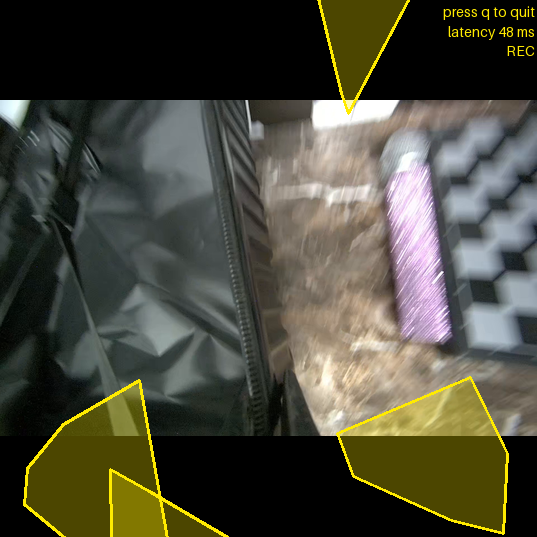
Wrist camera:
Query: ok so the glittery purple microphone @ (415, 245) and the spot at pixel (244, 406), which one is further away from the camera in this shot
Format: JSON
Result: {"answer": "glittery purple microphone @ (415, 245)"}
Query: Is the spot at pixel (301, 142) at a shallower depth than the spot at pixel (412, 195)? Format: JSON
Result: {"answer": false}
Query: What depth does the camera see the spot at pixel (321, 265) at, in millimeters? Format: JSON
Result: {"answer_mm": 251}
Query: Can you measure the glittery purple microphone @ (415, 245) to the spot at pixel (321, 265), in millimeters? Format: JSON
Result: {"answer_mm": 103}
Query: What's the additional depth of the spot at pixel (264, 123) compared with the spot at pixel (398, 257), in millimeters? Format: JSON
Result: {"answer_mm": 109}
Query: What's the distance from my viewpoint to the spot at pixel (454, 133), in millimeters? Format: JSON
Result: {"answer_mm": 243}
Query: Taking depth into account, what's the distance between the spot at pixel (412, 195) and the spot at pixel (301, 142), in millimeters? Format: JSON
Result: {"answer_mm": 194}
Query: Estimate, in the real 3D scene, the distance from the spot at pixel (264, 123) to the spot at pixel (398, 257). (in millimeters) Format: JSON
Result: {"answer_mm": 298}
